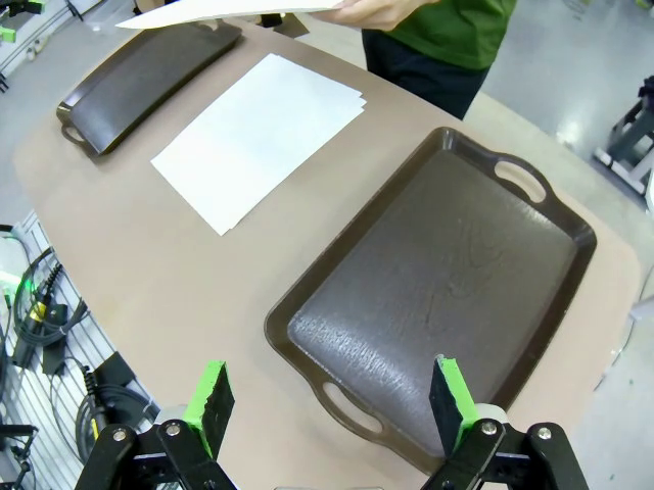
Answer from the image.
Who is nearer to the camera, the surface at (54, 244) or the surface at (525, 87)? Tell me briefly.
the surface at (54, 244)

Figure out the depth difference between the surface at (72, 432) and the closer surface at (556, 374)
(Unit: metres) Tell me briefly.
Something like 0.167 metres.

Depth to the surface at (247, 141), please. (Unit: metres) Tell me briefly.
0.584 metres, roughly.

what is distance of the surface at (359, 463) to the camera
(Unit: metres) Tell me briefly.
I'd say 0.382 metres.

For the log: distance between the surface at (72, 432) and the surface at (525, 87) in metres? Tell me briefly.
Looks like 2.221 metres.

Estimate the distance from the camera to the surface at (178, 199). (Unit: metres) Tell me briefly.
It's roughly 0.578 metres from the lens.

